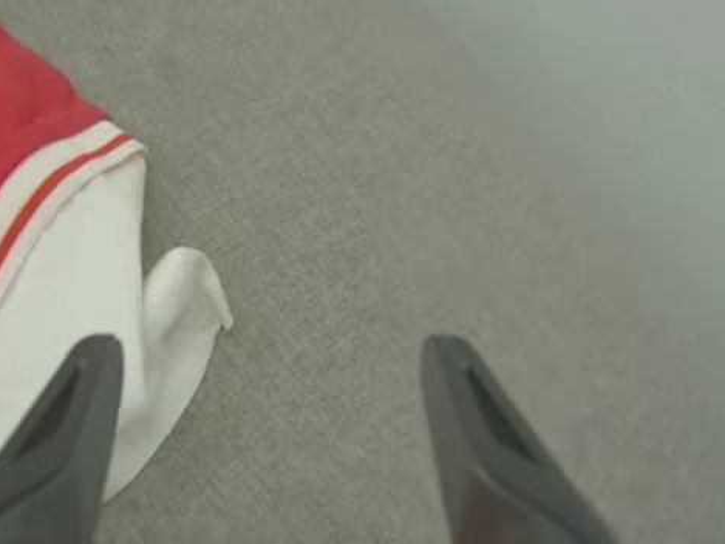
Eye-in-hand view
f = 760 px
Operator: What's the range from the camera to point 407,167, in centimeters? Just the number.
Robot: 29
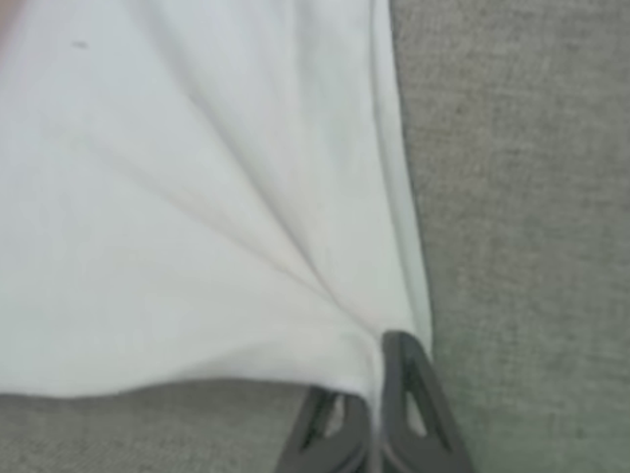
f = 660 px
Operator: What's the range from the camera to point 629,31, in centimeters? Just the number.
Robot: 12
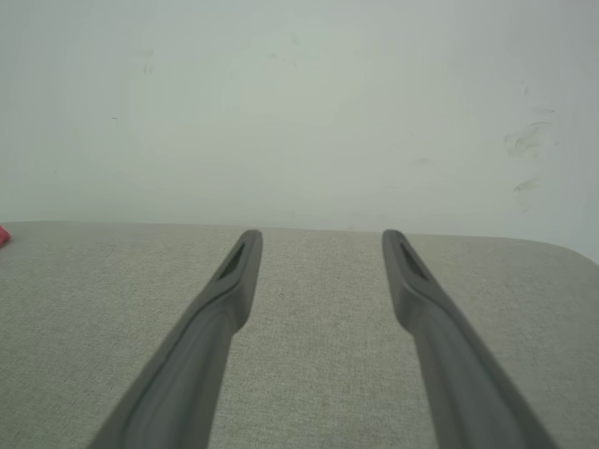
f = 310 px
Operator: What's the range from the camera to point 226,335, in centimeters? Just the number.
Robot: 8
